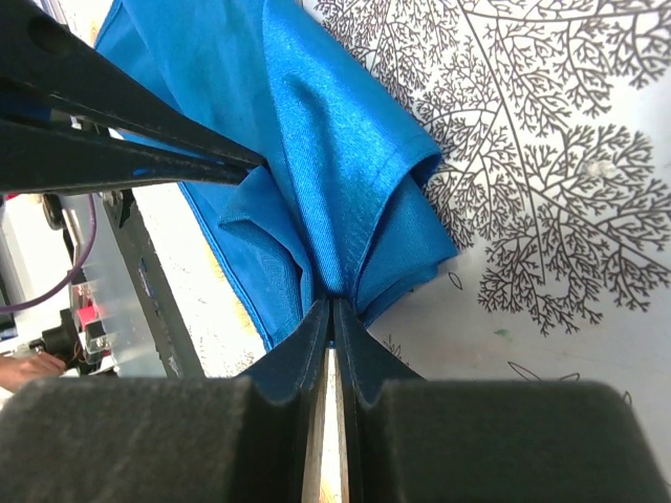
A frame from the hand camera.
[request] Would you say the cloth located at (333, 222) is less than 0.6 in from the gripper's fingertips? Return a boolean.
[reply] False
